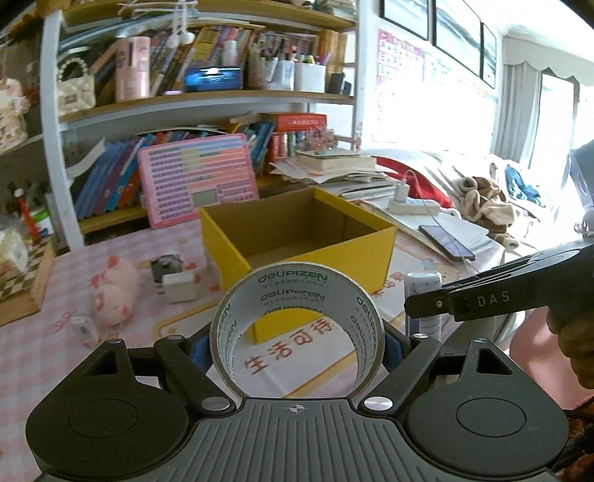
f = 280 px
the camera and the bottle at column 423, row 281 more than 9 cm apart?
yes
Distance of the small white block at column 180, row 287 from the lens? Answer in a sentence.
The small white block at column 180, row 287 appears at a camera distance of 40.1 cm.
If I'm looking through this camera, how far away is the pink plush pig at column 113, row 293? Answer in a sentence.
The estimated depth of the pink plush pig at column 113, row 293 from the camera is 33.4 cm.
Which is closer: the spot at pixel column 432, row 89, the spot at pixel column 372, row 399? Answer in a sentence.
In this photo, of the spot at pixel column 432, row 89 and the spot at pixel column 372, row 399, the one closer to the camera is the spot at pixel column 372, row 399.
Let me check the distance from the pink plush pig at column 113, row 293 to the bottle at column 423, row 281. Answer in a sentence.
The estimated distance from the bottle at column 423, row 281 to the pink plush pig at column 113, row 293 is 39.0 cm.
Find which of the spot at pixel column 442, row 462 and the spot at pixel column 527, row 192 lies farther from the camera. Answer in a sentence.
Of the spot at pixel column 442, row 462 and the spot at pixel column 527, row 192, the one with the larger depth is the spot at pixel column 527, row 192.
